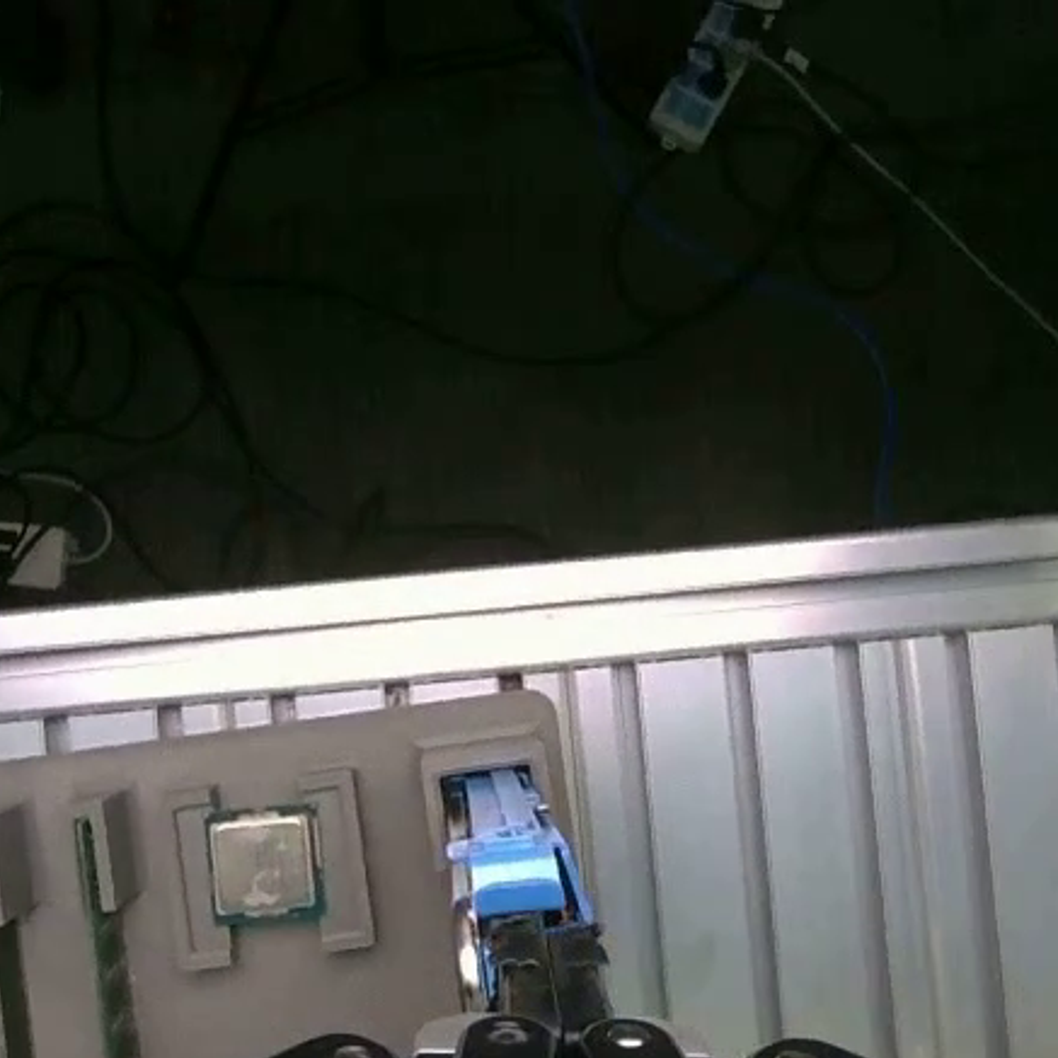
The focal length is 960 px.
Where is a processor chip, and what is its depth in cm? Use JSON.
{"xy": [265, 872], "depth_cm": 30.9}
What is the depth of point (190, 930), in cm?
31.3
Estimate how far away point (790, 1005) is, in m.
0.329
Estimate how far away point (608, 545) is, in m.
1.124
